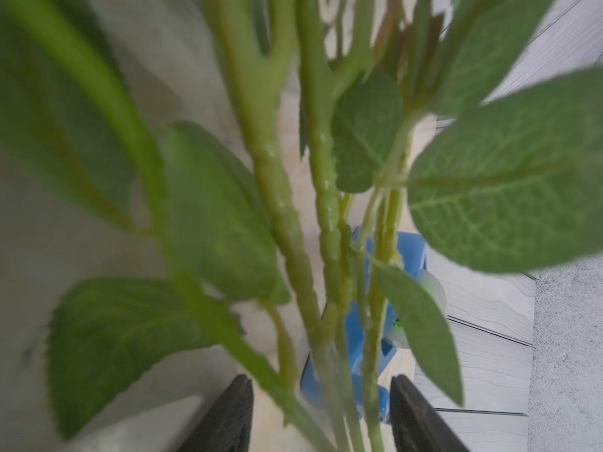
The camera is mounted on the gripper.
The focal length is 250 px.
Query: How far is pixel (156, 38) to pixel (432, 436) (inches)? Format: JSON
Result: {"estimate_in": 4.5}
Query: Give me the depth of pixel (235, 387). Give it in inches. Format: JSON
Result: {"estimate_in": 3.1}
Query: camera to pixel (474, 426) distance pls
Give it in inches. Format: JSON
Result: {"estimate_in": 19.2}
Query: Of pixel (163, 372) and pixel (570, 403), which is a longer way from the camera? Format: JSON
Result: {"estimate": "pixel (570, 403)"}
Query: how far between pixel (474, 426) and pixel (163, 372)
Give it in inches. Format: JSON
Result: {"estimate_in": 26.3}
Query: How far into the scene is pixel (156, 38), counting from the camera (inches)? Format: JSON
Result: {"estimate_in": 2.5}
